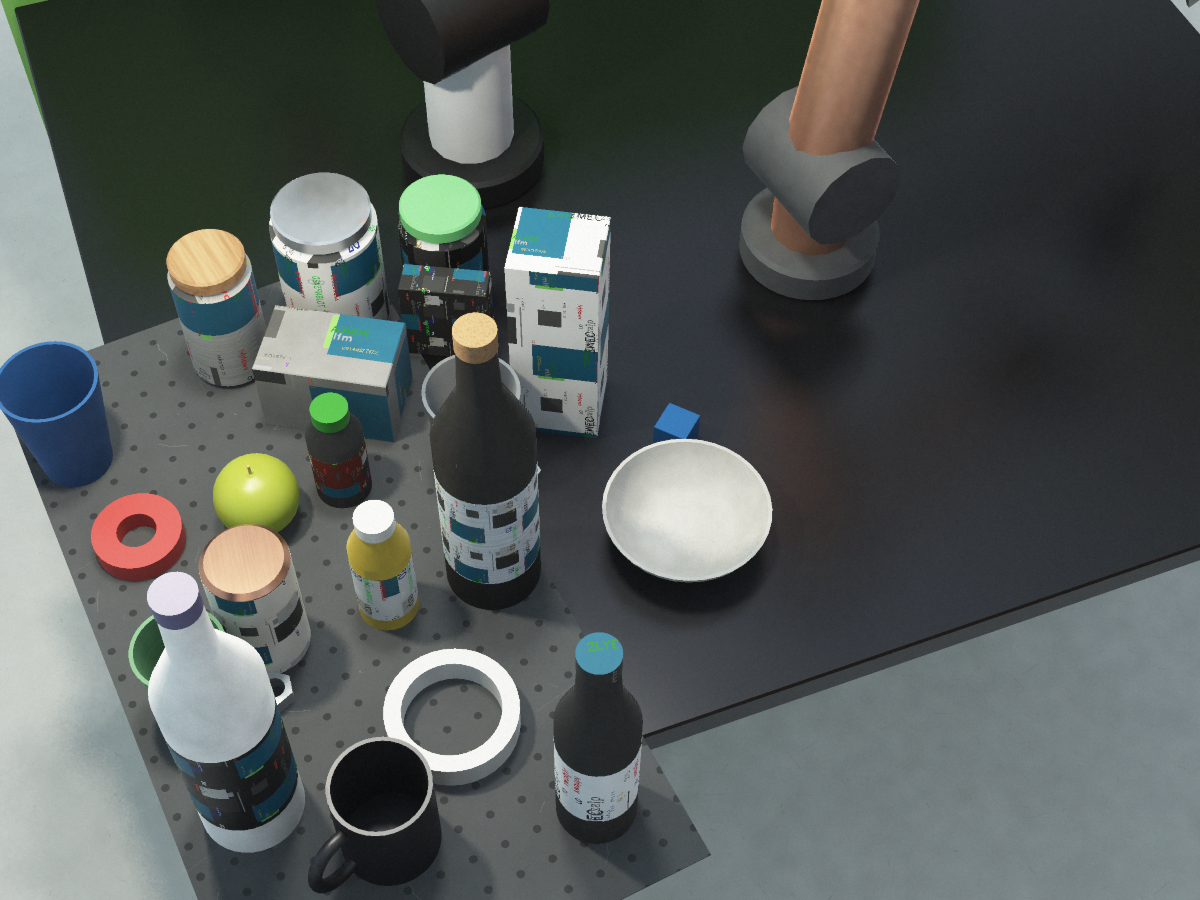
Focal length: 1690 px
### In three-dimensional space, how far apart are the bottle at (x=222, y=723) and the bowl at (x=687, y=510), in cm?
47 cm

### Camera distance of the box at (x=559, y=317), in cm?
132 cm

### Of the two, the bottle at (x=222, y=723) and the bowl at (x=687, y=510), which one is farther back?
The bowl

